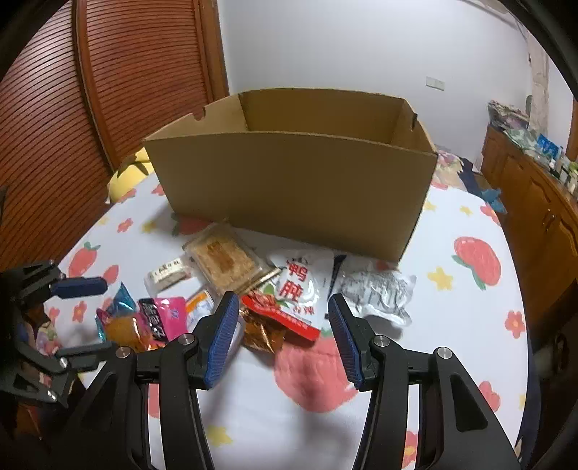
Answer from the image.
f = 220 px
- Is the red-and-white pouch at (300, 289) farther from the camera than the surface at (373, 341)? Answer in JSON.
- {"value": true}
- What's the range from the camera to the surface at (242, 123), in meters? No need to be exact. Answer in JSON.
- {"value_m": 0.39}
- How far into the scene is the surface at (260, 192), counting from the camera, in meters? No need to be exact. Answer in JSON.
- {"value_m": 0.21}
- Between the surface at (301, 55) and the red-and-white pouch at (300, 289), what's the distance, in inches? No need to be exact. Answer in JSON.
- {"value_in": 83}
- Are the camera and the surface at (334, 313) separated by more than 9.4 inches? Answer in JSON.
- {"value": false}
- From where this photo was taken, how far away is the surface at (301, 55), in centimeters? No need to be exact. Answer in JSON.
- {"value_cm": 147}
